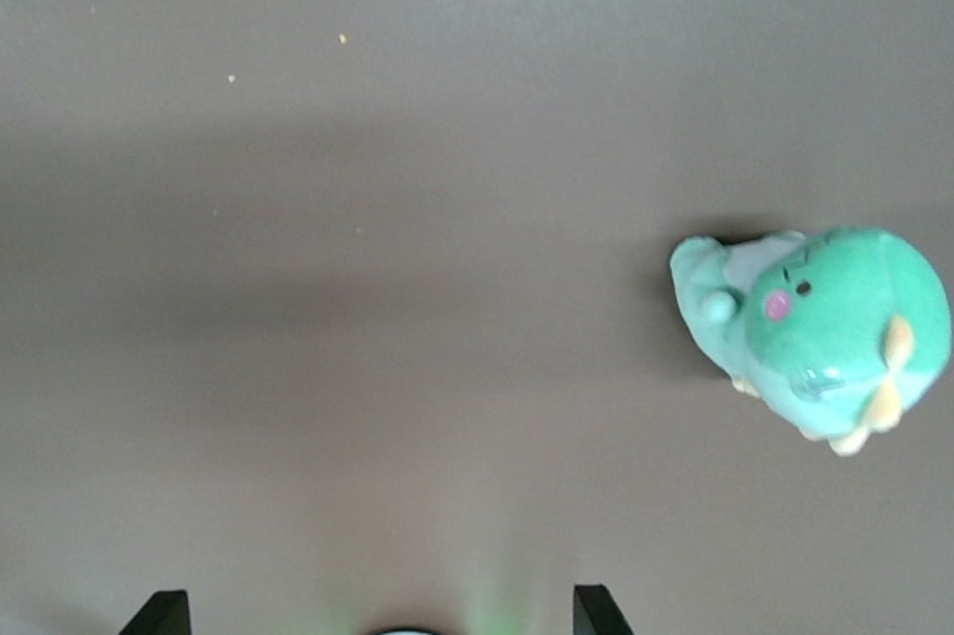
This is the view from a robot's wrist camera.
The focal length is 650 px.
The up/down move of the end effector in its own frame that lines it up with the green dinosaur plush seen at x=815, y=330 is 2.2 in up.
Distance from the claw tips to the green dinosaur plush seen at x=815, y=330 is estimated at 12.1 in.
